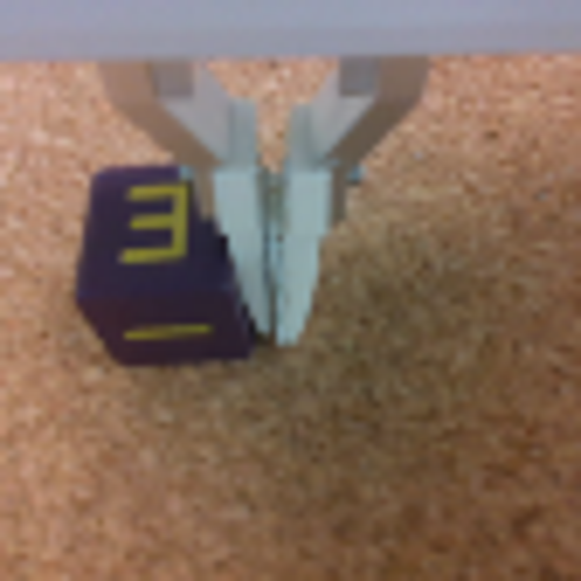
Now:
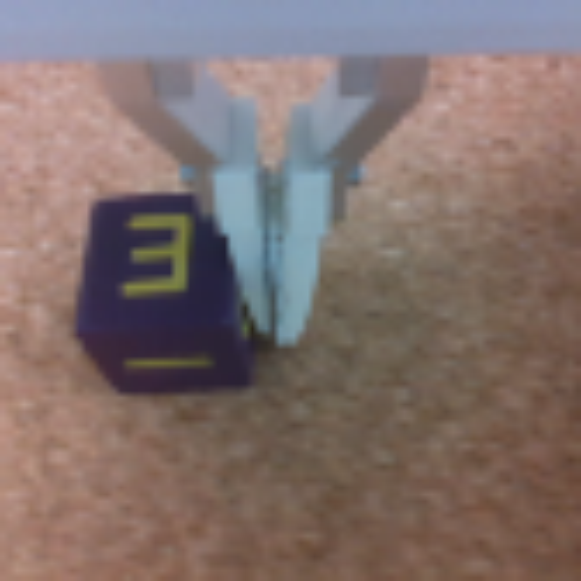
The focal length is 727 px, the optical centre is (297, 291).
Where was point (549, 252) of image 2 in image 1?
[350, 219]
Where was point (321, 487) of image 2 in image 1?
[103, 446]
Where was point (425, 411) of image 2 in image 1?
[212, 372]
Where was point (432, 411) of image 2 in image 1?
[218, 371]
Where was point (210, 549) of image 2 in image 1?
out of view
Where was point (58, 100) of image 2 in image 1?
out of view
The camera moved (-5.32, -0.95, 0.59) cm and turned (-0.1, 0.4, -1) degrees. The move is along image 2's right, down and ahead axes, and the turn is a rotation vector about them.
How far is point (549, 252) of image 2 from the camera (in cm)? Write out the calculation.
Same point in image 1: (350, 219)
Lens distortion: small
Corrected for the turn = (350, 219) rotated by (0.1, -0.4, 1) degrees = (346, 219)
Disparity in x = 346 − 549 = -203 px
Pixels from centre = 346 − 297 = 49 px
Depth = (focal length × move right − pixels from centre × move ahead) ÷ disparity = (727 × (-5.32) − 49 × 0.59) ÷ (-203) = (-3867.64 − 28.91) ÷ (-203) = -3896.55 ÷ (-203) = 19.2 cm
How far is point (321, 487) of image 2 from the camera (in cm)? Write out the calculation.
Same point in image 1: (103, 446)
Lens distortion: small
Corrected for the turn = (103, 446) rotated by (0.1, -0.4, 1) degrees = (95, 442)
Disparity in x = 95 − 321 = -226 px
Pixels from centre = 95 − 297 = -202 px
Depth = (focal length × move right − pixels from centre × move ahead) ÷ disparity = (727 × (-5.32) − (-202) × 0.59) ÷ (-226) = (-3867.64 − (-119.18)) ÷ (-226) = -3748.46 ÷ (-226) = 16.6 cm
